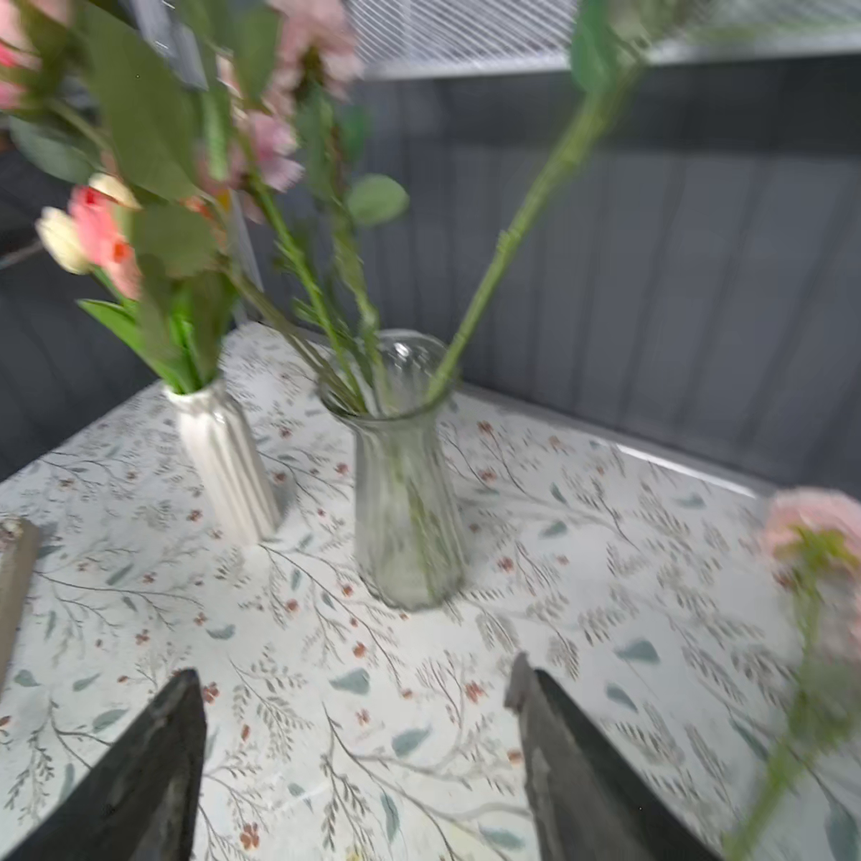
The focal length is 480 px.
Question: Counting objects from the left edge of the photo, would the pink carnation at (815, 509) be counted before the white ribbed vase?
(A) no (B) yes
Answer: (A)

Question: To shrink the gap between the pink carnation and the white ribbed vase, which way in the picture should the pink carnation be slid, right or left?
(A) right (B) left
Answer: (B)

